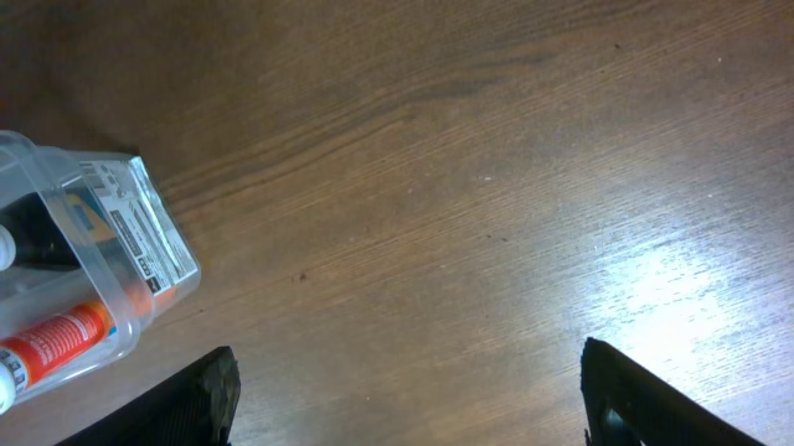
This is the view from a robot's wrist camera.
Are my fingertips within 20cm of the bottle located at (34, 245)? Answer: no
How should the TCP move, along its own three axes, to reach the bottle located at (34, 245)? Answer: 20.7cm left, then 3.7cm down, then 12.9cm forward
